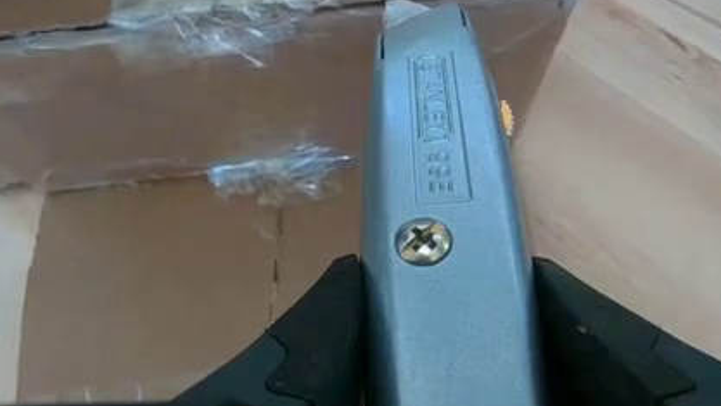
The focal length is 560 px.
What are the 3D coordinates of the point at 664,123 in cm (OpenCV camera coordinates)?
(13.7, -3.6, 24.3)

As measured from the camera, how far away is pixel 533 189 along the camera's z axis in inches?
9.29

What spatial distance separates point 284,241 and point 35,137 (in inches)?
3.89

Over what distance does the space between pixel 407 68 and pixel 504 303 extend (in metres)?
0.057

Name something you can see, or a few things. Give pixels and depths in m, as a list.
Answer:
- grey utility knife (434, 227): 0.093 m

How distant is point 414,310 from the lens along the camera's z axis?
0.085 metres

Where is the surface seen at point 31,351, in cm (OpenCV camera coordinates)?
(-12.8, 5.8, 22.7)

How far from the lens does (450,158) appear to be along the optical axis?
0.100 m

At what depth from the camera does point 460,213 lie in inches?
3.68

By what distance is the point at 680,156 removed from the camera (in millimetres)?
236

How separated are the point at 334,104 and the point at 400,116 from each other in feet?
0.315

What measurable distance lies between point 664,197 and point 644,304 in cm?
4.8

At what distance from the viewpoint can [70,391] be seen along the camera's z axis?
0.220 metres

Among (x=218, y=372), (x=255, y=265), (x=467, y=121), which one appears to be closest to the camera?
(x=218, y=372)

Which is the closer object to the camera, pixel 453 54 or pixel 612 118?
pixel 453 54

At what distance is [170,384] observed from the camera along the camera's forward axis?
21.7cm

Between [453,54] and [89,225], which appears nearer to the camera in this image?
[453,54]

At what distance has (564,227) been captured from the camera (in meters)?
0.228
